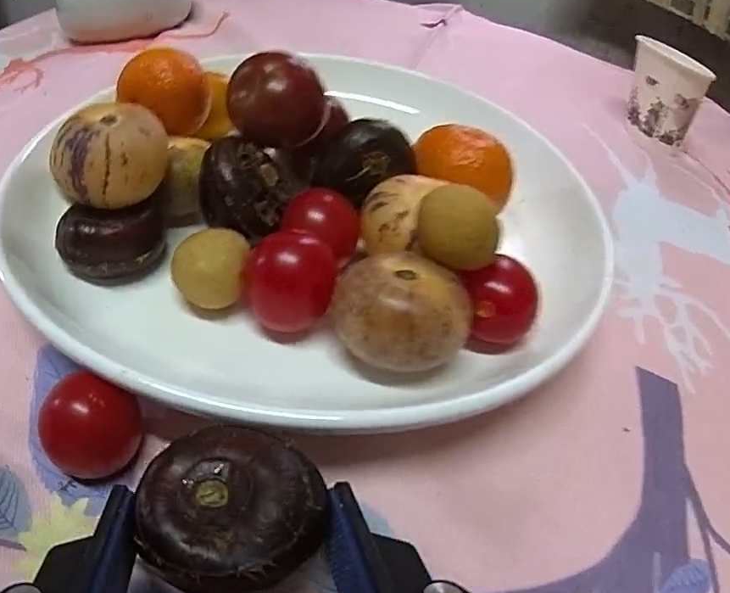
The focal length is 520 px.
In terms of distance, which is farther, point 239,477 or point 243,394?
point 243,394

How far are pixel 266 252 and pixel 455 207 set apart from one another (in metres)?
0.059

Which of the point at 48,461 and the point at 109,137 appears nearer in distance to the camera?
the point at 48,461

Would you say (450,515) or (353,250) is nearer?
(450,515)

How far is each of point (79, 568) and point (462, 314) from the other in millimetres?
117

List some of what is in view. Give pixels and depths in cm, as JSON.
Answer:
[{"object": "pink leaf-printed tablecloth", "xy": [666, 534], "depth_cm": 14.4}, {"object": "flat dark-brown round fruit", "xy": [230, 513], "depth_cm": 9.9}]

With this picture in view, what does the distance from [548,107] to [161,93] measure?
304 mm

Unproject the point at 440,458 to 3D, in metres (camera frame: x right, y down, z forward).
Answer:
(0.024, 0.048, 0.153)

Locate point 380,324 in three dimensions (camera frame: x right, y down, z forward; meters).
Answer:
(0.004, 0.008, 0.145)

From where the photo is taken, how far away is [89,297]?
0.547ft

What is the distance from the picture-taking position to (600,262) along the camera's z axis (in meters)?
0.187

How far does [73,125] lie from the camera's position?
0.495 feet

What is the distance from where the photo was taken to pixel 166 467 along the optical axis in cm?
10.5

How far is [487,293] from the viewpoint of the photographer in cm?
16.4

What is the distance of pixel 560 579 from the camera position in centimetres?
13.0

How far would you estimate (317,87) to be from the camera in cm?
19.1

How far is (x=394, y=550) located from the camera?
0.298 ft
